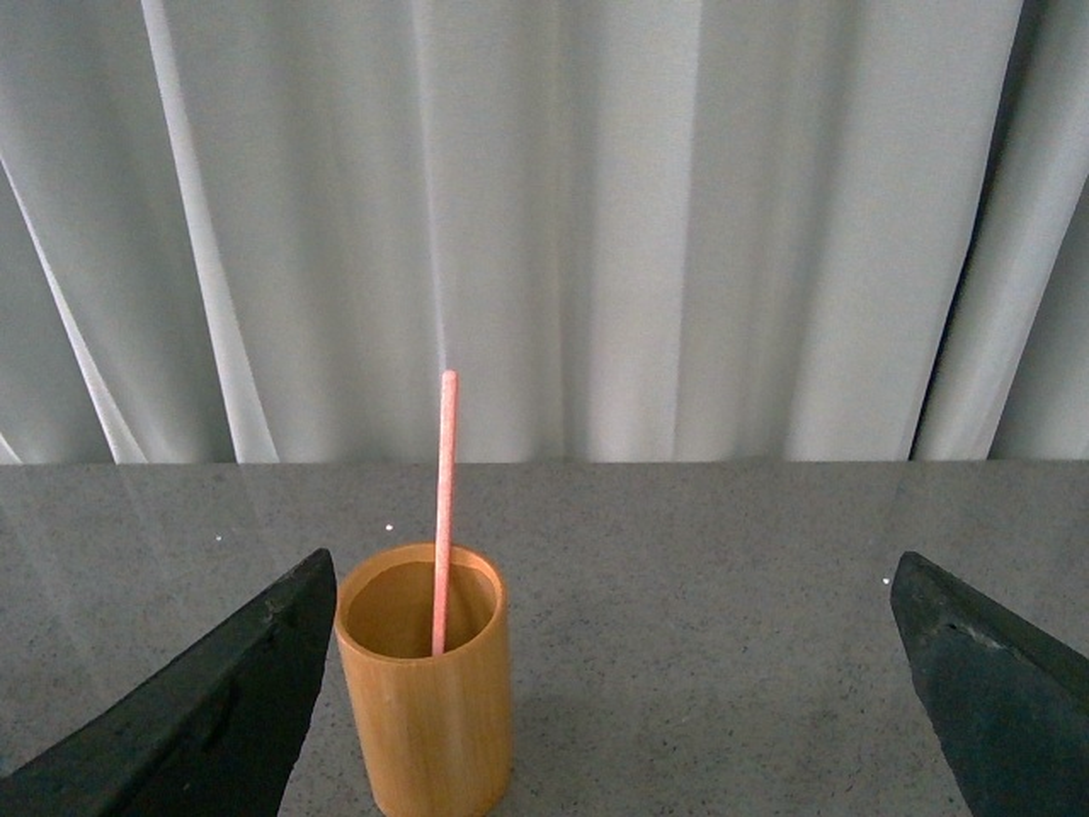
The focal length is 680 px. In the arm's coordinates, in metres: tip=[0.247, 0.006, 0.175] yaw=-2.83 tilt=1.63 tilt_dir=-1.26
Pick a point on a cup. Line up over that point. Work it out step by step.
Cup: at (433, 714)
Where the gripper would land: below the image
Error right in the image ~ -0.064 m
Error up in the image ~ 0.130 m
Image right, in the arm's axes = (cos(yaw), sin(yaw)) = (cos(-2.83), sin(-2.83)) = (-0.952, -0.307)
Image up, in the arm's axes = (-sin(yaw), cos(yaw)) = (0.307, -0.952)
Move = error right * image right + error up * image up = -0.064 * (-0.952, -0.307) + 0.130 * (0.307, -0.952) = (0.101, -0.104) m
Goal = tip + move = (0.247, 0.006) + (0.101, -0.104) = (0.348, -0.098) m
Length of the move = sqrt(0.101**2 + (-0.104)**2) = 0.145 m
Lined up to begin with (within 0.02 m)? 0.145 >= 0.02, so no
